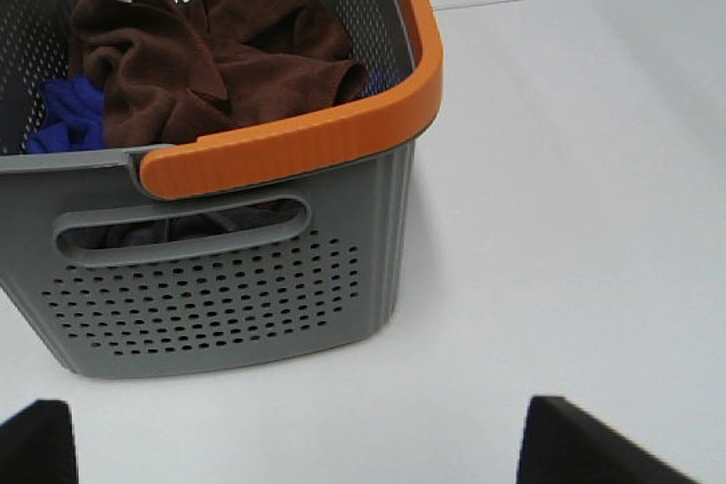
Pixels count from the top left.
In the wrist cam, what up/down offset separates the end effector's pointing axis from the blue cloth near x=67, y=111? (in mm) up by 11
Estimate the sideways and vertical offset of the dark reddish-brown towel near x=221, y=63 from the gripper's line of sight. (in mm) left by 49 / up by 44
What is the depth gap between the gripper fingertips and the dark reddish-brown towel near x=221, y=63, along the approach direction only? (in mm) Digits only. 399
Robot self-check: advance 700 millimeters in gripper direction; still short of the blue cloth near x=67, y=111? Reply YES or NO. NO
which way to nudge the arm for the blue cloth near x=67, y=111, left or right left
